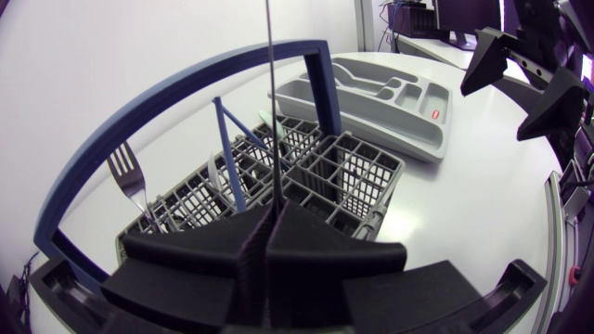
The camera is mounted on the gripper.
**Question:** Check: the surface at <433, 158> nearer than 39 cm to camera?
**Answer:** yep

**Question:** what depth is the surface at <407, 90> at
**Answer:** It's 41 cm away.

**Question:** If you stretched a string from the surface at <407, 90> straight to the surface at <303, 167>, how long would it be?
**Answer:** Somewhere around 40 cm.

